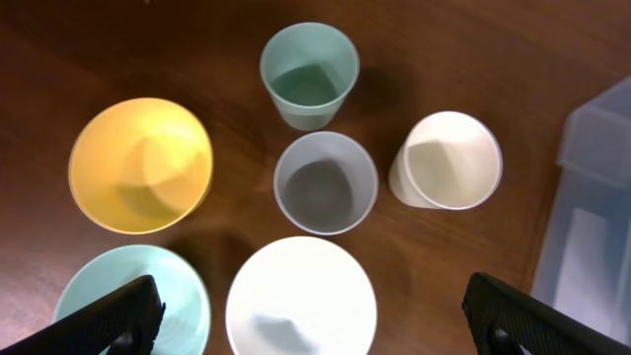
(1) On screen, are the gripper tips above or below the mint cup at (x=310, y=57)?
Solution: below
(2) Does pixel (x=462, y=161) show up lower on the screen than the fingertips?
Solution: no
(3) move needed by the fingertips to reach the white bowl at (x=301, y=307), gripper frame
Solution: left by 1.4 cm / down by 16.3 cm / forward by 14.1 cm
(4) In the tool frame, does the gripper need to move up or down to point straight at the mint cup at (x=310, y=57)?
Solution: up
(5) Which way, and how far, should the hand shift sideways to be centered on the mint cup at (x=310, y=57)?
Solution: left by 0.6 cm
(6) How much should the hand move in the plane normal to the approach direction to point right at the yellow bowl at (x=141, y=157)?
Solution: left by 17.3 cm / down by 4.8 cm
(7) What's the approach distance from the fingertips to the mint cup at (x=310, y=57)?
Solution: 24.8 cm
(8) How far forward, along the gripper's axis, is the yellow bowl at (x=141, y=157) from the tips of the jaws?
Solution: 22.1 cm
